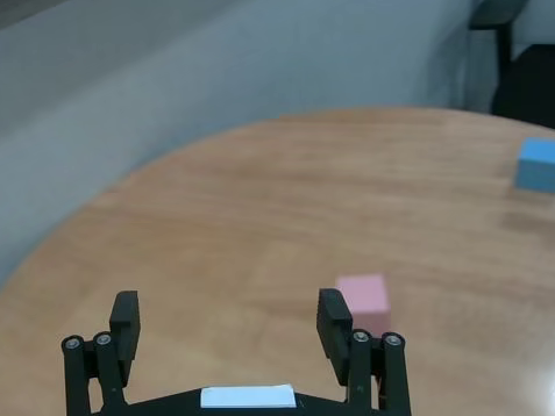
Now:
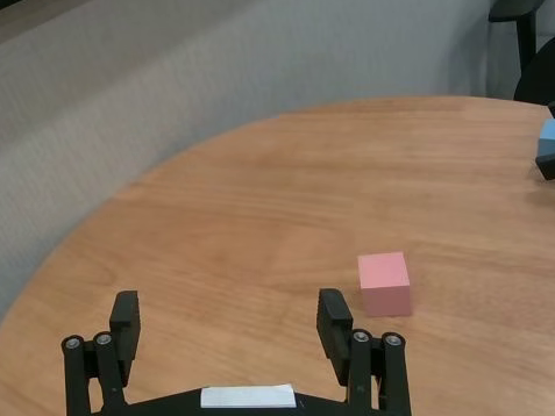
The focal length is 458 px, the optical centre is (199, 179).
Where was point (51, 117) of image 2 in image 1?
[25, 121]
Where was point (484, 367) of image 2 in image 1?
[461, 396]
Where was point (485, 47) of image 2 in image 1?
[464, 53]
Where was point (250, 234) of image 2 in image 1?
[228, 247]
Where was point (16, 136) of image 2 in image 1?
out of view
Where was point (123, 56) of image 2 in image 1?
[102, 58]
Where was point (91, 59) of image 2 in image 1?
[67, 61]
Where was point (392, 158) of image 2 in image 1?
[373, 171]
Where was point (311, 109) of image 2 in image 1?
[292, 117]
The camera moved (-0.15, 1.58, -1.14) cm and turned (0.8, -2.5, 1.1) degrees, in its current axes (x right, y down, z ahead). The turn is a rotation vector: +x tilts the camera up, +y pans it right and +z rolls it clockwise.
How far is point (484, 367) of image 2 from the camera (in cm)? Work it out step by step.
Match in image 1: (461, 396)
Lens distortion: small
Without the rotation = (461, 396) rotated by (-0.8, 2.5, -1.1) degrees = (495, 404)
Disparity in y = 404 - 367 = 37 px
Pixels from centre = 404 - 179 = 225 px
Depth = (focal length × move down - pixels from centre × move ahead) / disparity = (458 × 1.58 - 225 × (-1.14)) / 37 = (723.64 - (-256.5)) / 37 = 980.14 / 37 = 26.5 cm
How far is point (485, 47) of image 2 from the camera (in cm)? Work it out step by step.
Match in image 1: (464, 53)
Lens distortion: small
Without the rotation = (464, 53) rotated by (-0.8, 2.5, -1.1) degrees = (488, 51)
Disparity in y = 51 - 47 = 4 px, too small to triangulate
Depth by eye ≈ 125.1 cm
